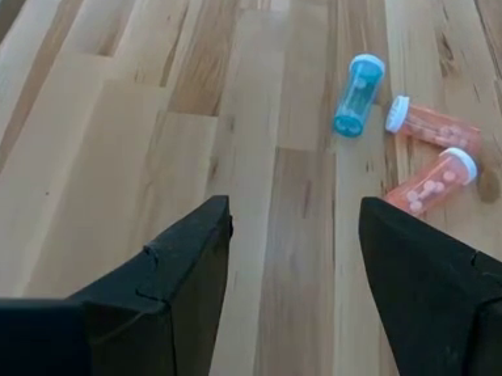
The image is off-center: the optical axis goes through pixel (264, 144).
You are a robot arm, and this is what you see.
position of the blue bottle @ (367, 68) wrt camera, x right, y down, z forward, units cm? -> (7.9, -5.7, 32.1)
